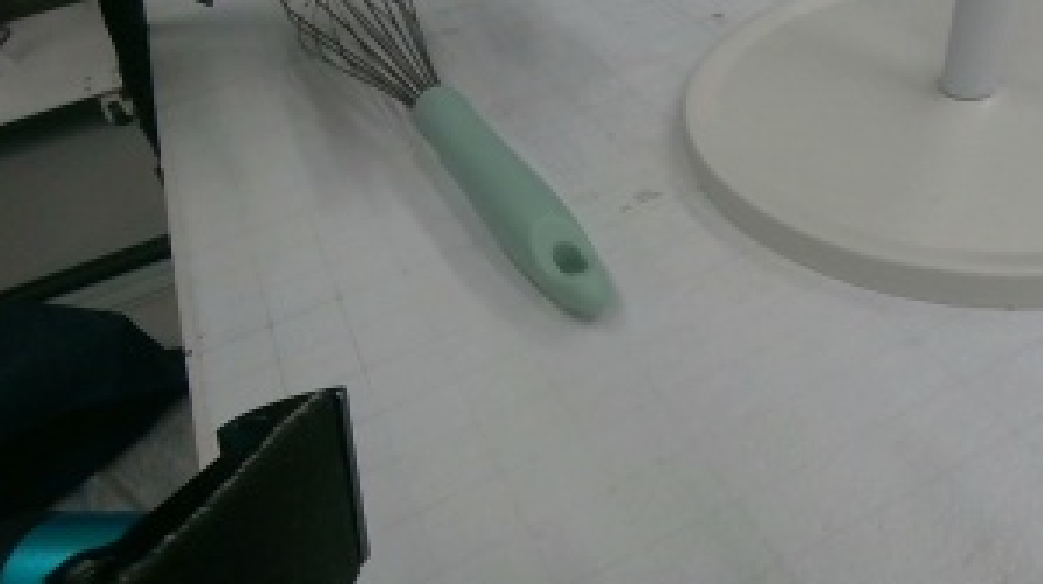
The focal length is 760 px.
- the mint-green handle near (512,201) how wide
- 2.1 cm
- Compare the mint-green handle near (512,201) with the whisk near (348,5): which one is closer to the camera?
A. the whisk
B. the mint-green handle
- B. the mint-green handle
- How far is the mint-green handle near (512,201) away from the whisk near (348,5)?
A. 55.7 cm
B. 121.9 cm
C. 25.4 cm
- C. 25.4 cm
